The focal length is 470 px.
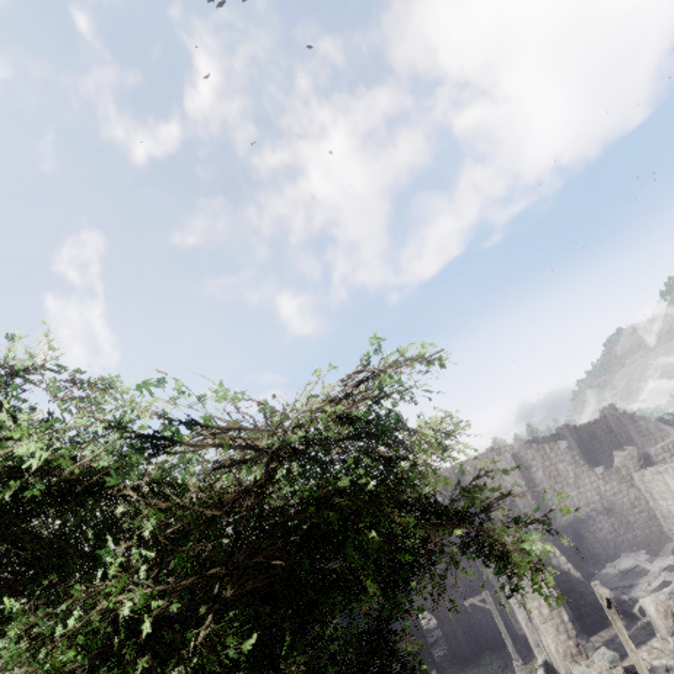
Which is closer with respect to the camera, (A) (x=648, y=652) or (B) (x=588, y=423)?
(A) (x=648, y=652)

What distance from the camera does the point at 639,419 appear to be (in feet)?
142

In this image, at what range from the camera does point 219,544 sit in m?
6.10

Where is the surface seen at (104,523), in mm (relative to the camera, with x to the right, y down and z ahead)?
(-3375, 2726, 6539)

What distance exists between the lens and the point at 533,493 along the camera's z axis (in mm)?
38005

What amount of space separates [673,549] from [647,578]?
6918 millimetres

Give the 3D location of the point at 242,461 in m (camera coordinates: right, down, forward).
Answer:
(-0.75, 1.00, 3.61)

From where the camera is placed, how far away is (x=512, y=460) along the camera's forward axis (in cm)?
3881

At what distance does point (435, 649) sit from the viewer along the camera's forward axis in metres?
41.0

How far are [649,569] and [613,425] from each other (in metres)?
21.0

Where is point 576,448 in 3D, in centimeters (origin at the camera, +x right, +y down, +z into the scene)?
(2412, 1156, 4703)

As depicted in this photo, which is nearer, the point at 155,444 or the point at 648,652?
the point at 155,444

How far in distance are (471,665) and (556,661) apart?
13.1 meters

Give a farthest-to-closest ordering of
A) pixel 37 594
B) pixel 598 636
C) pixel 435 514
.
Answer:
pixel 598 636 > pixel 435 514 > pixel 37 594

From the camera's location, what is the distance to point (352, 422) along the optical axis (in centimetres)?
442

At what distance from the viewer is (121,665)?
4493 millimetres

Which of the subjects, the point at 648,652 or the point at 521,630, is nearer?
the point at 648,652

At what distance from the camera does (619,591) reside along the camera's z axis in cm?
2768

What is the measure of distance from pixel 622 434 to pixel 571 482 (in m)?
13.3

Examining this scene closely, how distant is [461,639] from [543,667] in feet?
38.0

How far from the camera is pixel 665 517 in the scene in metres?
35.6

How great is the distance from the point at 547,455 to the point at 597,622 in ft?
48.0

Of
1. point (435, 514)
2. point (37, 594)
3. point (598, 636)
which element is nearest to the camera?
point (37, 594)
